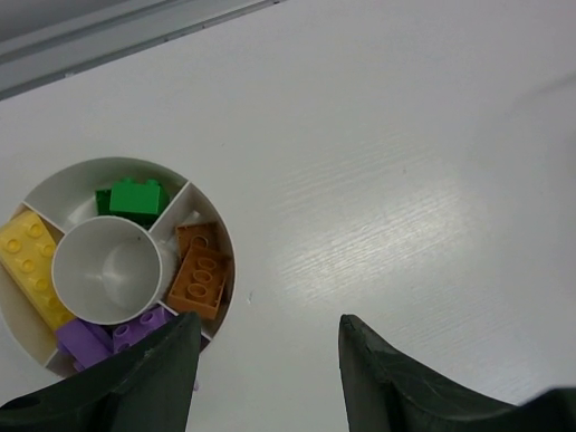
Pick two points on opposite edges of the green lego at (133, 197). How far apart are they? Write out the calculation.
Physical span ≈ 3.6 cm
Opposite edges: (111, 189), (163, 208)
Span in the image = √((163 - 111)² + (208 - 189)²) = 55 px
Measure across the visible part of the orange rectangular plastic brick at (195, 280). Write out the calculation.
Physical span ≈ 3.2 cm
Opposite edges: (178, 275), (223, 288)
Span in the image = √((223 - 178)² + (288 - 275)²) = 47 px
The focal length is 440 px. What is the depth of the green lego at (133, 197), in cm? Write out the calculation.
Distance from the camera = focal length × physical span / span in the image = 440 × 3.6 / 55 = 28.8 cm
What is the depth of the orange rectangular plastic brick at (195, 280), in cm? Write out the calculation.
Distance from the camera = focal length × physical span / span in the image = 440 × 3.2 / 47 = 30.0 cm
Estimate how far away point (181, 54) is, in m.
0.374
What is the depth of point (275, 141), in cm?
38.0
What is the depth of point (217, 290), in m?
0.286
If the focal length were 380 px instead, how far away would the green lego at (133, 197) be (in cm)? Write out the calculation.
Distance from the camera = focal length × physical span / span in the image = 380 × 3.6 / 55 = 24.9 cm
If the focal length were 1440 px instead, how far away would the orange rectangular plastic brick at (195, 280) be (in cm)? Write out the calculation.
Distance from the camera = focal length × physical span / span in the image = 1440 × 3.2 / 47 = 98.0 cm
